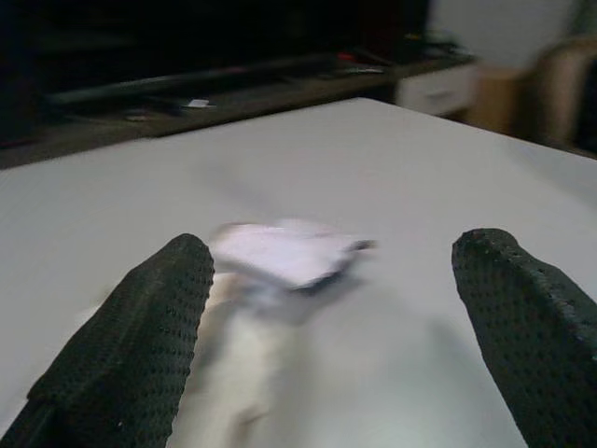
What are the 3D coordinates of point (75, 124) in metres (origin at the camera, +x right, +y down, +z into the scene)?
(-0.585, -0.257, 0.971)

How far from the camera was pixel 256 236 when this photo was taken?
0.860 feet

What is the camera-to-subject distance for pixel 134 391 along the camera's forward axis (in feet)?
0.20

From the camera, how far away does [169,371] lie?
71 millimetres

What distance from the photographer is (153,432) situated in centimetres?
6.5

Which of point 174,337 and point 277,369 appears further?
point 277,369

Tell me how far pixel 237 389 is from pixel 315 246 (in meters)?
0.10

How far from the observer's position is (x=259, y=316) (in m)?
0.23

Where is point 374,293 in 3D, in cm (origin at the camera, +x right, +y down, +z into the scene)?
(4.7, 4.5, 24.9)

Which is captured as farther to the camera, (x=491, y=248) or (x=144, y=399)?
(x=491, y=248)

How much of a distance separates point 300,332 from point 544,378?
0.553ft

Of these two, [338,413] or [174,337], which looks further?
[338,413]

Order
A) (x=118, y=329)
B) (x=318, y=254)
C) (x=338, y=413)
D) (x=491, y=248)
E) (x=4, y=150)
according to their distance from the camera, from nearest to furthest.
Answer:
(x=118, y=329)
(x=491, y=248)
(x=338, y=413)
(x=318, y=254)
(x=4, y=150)

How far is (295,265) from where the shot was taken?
0.24 meters

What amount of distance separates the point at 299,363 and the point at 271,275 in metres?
0.06

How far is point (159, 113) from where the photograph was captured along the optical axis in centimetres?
103.5

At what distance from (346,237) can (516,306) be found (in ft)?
0.64

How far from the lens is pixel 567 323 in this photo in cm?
6.0

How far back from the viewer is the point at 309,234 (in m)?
0.28

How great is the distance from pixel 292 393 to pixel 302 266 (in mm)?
77

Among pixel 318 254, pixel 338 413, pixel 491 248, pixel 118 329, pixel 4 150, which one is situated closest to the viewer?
pixel 118 329

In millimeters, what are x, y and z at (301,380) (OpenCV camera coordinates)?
(0, 81, 197)

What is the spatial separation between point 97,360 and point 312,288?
205 millimetres
